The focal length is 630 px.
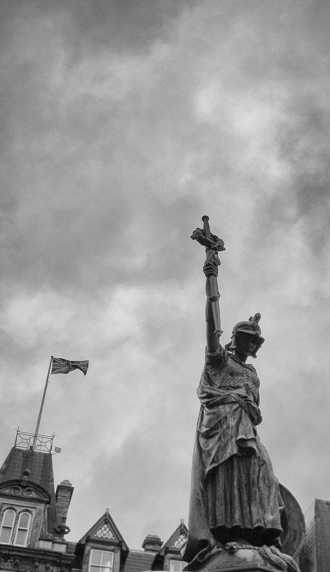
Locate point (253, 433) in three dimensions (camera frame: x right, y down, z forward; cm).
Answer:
(106, 176, 755)

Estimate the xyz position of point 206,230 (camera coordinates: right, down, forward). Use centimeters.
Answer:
(61, -81, 931)

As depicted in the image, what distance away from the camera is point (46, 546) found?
82.9ft

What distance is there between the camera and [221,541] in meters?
6.84

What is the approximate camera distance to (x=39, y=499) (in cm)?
2680

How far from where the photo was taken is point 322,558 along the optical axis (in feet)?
48.1

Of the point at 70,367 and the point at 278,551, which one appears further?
the point at 70,367

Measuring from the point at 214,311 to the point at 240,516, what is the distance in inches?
103

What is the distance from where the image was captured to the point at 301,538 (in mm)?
7320

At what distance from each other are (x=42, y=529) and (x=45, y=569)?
1786 millimetres

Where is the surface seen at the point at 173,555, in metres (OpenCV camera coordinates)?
(0.34, 11.11, 26.06)

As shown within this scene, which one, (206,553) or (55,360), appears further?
(55,360)

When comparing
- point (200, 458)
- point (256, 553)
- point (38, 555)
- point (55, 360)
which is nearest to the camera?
point (256, 553)

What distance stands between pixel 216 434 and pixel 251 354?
5.00 ft

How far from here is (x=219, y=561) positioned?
6340 mm

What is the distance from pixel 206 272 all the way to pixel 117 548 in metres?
20.2

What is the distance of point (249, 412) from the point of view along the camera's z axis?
783cm

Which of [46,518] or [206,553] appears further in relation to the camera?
[46,518]

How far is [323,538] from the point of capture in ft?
48.6

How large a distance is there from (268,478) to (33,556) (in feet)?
66.4

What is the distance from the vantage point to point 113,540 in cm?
2589

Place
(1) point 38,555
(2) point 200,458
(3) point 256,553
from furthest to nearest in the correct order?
1. (1) point 38,555
2. (2) point 200,458
3. (3) point 256,553

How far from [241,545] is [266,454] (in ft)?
4.22
